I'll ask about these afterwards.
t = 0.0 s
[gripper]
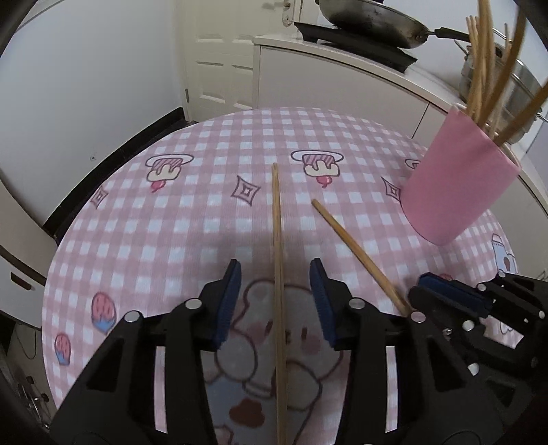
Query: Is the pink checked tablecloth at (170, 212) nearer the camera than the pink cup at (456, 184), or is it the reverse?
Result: the pink cup
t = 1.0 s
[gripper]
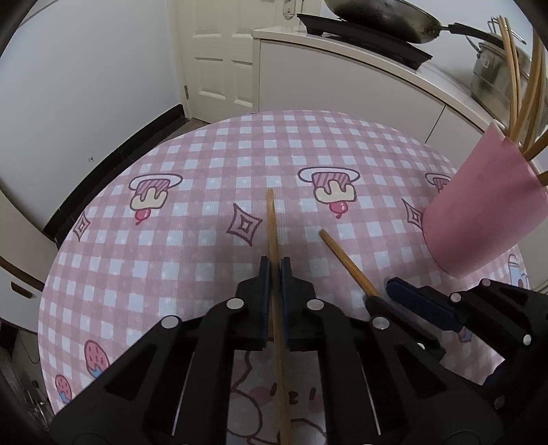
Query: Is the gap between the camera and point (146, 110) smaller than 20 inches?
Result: no
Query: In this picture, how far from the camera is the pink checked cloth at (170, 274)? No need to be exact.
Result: approx. 5 inches
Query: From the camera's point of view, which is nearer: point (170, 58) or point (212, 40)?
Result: point (212, 40)
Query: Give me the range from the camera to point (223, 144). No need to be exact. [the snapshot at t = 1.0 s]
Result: approx. 8 inches
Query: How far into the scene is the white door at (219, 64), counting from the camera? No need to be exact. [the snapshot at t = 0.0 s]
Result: approx. 39 inches
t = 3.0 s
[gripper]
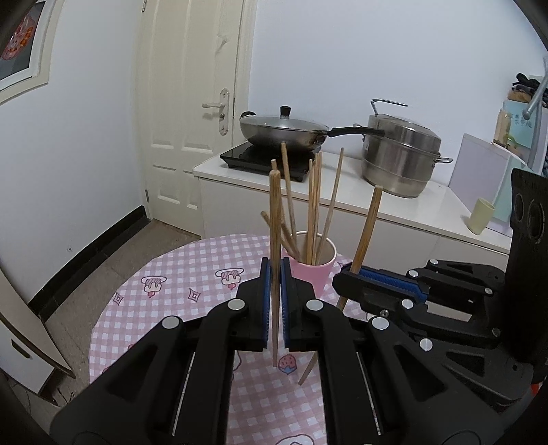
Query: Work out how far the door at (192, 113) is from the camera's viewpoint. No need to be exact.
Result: approx. 42 inches
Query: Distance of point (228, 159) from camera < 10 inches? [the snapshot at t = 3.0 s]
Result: no
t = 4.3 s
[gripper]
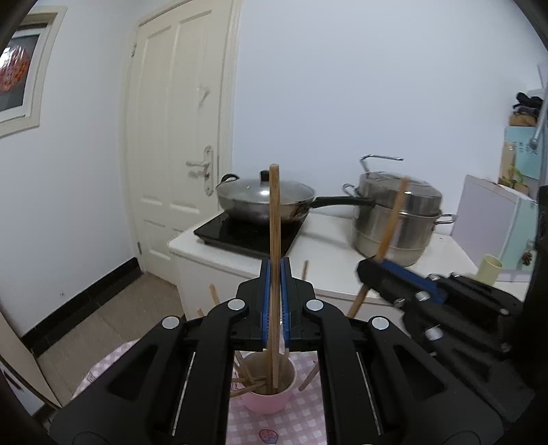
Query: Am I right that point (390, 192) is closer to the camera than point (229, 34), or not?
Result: yes
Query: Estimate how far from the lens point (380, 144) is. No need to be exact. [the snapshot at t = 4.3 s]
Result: approx. 29 inches
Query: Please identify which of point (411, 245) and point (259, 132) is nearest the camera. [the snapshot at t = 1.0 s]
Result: point (411, 245)
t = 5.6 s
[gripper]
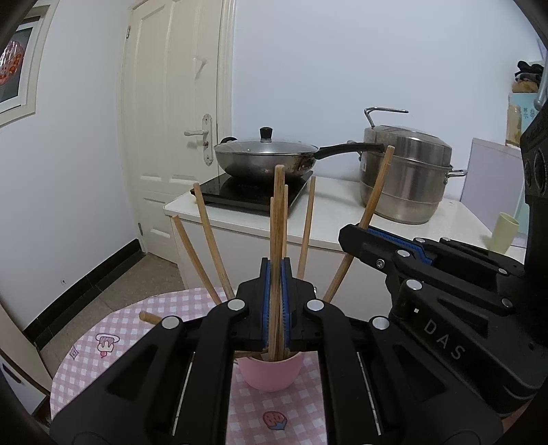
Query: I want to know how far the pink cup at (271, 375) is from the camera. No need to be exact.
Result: approx. 7 inches
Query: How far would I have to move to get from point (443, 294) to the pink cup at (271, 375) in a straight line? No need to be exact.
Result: approx. 7 inches
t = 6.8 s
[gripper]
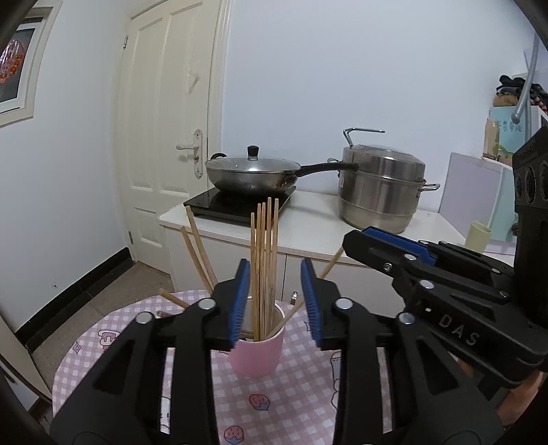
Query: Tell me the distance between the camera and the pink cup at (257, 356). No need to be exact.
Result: approx. 8 inches
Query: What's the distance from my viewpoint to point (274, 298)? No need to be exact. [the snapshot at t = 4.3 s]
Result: approx. 4 inches
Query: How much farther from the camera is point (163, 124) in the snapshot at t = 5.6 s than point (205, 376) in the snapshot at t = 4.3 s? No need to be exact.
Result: 38 inches
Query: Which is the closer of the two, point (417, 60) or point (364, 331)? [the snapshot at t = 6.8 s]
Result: point (364, 331)
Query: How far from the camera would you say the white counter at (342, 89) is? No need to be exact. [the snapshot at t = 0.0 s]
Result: approx. 14 inches
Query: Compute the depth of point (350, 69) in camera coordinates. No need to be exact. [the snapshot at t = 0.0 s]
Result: approx. 13 inches
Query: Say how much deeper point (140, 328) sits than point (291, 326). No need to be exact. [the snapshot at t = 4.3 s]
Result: approx. 36 inches
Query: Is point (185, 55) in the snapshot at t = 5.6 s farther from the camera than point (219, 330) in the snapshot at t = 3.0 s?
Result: yes
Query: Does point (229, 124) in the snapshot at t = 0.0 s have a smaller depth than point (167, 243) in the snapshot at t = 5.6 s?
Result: yes
